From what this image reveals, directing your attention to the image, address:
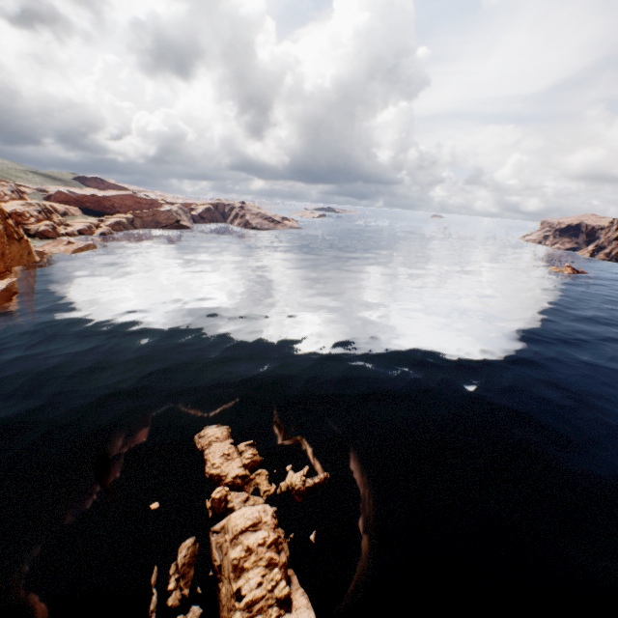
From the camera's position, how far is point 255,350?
3503 centimetres

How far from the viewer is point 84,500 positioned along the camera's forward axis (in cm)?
1753

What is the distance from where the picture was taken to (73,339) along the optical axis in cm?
3475

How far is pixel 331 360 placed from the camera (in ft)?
111

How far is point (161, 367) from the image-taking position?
30.6 m

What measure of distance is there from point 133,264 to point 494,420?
7069cm

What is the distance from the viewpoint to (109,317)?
1607 inches

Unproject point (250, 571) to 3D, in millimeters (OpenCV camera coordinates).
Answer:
(-2455, 11016, 12984)

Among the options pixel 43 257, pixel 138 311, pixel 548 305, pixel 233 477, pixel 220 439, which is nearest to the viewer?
pixel 233 477

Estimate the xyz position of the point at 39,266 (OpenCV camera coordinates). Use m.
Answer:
(-53.66, -8.54, 61.44)

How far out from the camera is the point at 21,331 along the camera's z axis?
35625mm

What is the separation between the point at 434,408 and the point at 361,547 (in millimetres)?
14276

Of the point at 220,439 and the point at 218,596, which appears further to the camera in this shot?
the point at 220,439

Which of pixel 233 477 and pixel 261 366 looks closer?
pixel 233 477

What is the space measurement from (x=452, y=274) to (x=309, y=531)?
73.5 m

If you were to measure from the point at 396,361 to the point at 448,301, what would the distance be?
91.5 feet

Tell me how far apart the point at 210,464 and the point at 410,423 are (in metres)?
15.6

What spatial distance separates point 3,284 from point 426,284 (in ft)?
252

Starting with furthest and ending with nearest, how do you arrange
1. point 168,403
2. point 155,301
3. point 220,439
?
point 155,301 > point 168,403 > point 220,439

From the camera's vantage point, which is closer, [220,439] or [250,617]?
[250,617]

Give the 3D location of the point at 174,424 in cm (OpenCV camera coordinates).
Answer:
(-1023, 876, 2347)

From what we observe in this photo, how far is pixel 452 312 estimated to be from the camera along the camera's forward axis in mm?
51188

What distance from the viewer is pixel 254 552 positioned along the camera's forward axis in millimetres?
13500
